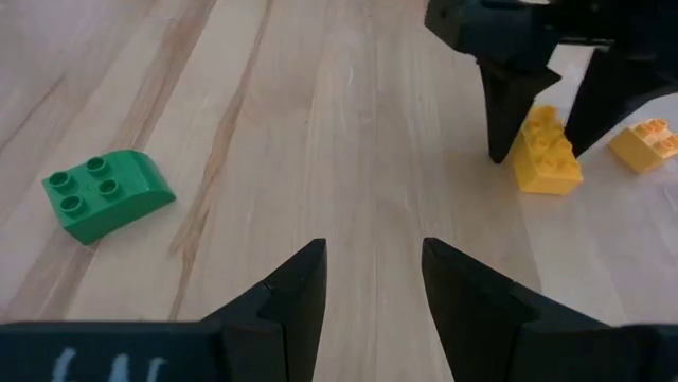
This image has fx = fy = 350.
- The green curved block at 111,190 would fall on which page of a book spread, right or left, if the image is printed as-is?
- left
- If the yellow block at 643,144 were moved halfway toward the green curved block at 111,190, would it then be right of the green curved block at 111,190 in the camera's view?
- yes
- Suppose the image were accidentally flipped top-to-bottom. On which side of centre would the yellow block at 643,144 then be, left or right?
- right
